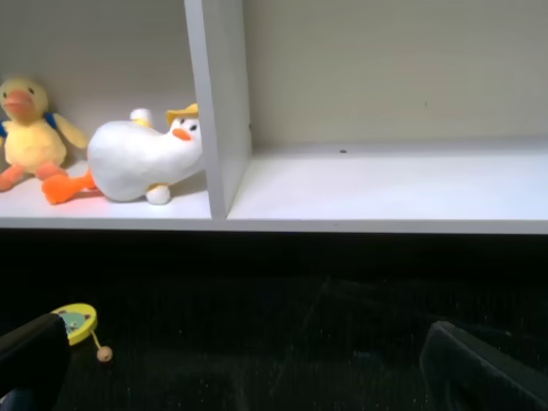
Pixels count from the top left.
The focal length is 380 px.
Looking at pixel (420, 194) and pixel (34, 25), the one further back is pixel (34, 25).
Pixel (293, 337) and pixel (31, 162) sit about 0.34 meters from each other.
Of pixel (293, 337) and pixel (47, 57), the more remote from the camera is pixel (47, 57).
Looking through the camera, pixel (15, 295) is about 0.38 meters away.
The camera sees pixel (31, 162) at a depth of 0.40 meters.
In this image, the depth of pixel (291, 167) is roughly 0.41 meters.
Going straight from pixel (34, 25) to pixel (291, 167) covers 0.33 meters.
